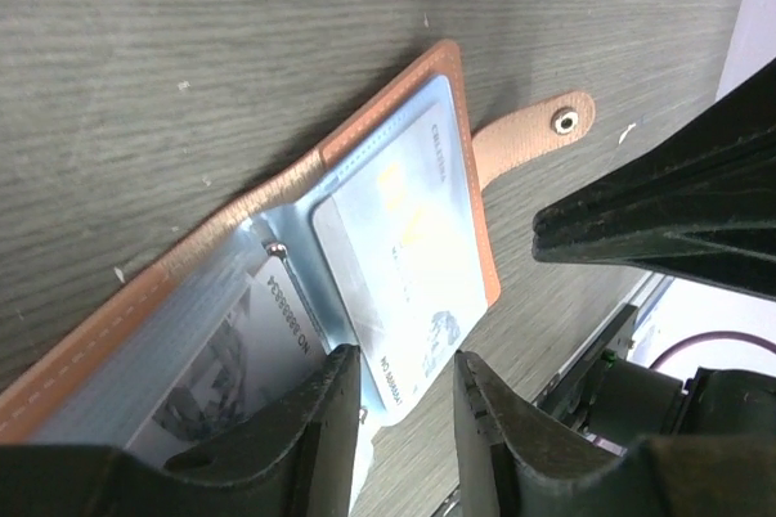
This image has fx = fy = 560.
<question>how far is the white VIP card near 391,223 off the gripper centerline, left or right?</question>
<answer>0.3 cm to the left</answer>
<question>Need depth of the white VIP card near 391,223 from the camera.</question>
<answer>about 14.8 cm</answer>
